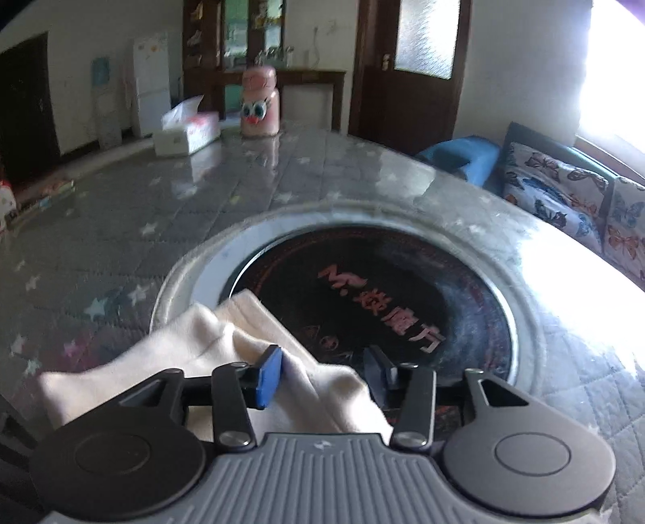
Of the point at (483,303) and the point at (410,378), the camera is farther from the point at (483,303).
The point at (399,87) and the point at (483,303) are 2253 mm apart.
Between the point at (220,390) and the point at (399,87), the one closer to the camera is the point at (220,390).
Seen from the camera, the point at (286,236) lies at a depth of 290 mm.
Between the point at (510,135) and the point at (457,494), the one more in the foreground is the point at (457,494).
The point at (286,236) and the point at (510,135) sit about 1683 mm from each other.
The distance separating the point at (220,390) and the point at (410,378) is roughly 58 mm.
